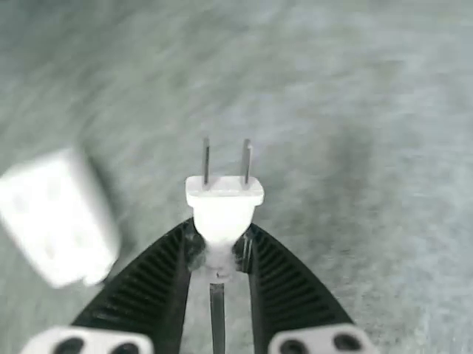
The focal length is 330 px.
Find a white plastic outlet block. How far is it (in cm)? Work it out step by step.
Location: (55, 217)
Edge pixels: (32, 160), (83, 284)
Apparent size = √((83 - 32)² + (284 - 160)²) = 134 px
Actual size ≈ 6.5 cm
Depth = focal length × actual size / apparent size = 330 × 6.5 / 134 = 16.0 cm
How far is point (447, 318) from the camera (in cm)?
22.4
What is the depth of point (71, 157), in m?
0.146
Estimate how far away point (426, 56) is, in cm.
16.3
